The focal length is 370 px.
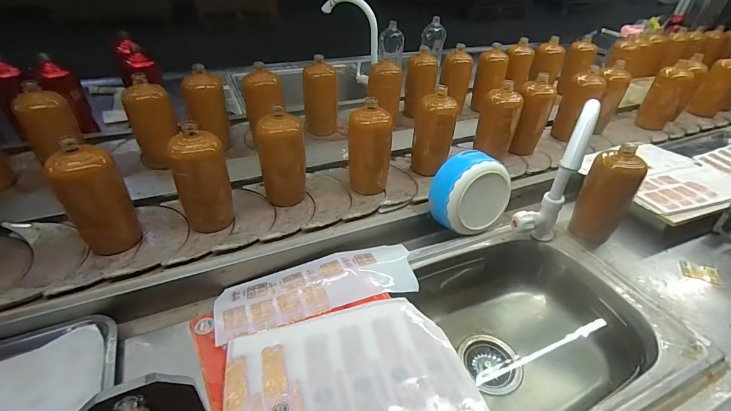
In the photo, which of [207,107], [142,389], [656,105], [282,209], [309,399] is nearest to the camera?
[142,389]

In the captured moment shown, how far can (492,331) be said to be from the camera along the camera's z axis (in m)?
0.681

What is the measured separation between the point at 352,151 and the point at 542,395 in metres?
0.534

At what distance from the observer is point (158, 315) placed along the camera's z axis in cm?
57.4

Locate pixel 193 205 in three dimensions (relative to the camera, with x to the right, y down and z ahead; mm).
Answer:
(-289, -1, 620)

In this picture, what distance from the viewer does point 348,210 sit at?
2.383 feet

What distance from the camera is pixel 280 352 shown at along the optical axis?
496 mm

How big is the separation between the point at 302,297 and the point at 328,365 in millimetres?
125

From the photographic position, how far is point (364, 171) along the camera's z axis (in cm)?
74.8

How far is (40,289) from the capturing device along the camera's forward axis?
0.523m

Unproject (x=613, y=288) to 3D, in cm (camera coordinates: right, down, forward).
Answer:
(41.8, 14.1, 62.2)

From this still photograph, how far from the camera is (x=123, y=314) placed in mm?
552

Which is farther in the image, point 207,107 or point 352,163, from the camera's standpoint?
point 207,107

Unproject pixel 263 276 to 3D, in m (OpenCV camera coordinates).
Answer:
(-0.169, 0.119, 0.614)

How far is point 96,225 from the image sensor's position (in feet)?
1.868

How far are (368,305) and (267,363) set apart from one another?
163mm

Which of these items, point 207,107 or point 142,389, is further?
point 207,107

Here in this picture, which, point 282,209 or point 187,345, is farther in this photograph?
point 282,209

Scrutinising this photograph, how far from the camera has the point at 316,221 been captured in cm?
68.8

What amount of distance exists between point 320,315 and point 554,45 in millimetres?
1145

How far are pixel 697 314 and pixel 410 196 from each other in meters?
0.506

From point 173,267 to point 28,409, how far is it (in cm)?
22.8

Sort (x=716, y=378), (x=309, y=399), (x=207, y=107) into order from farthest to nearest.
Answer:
(x=207, y=107) > (x=716, y=378) > (x=309, y=399)
